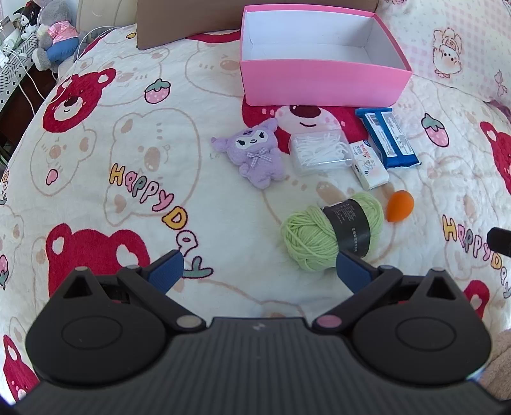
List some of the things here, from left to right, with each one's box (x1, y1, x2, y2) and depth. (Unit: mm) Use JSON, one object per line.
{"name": "brown pillow", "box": [137, 0, 378, 50], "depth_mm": 450}
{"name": "purple plush toy", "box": [211, 118, 285, 189], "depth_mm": 332}
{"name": "pink box", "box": [240, 4, 412, 107], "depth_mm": 448}
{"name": "green yarn skein", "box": [281, 193, 384, 271], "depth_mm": 245}
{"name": "clear plastic cotton swab box", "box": [289, 130, 353, 175], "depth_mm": 334}
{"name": "small white box", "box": [350, 140, 390, 191], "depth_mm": 327}
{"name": "blue wipes package", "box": [355, 108, 420, 169], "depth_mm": 344}
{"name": "orange egg-shaped object", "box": [386, 190, 414, 223], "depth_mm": 293}

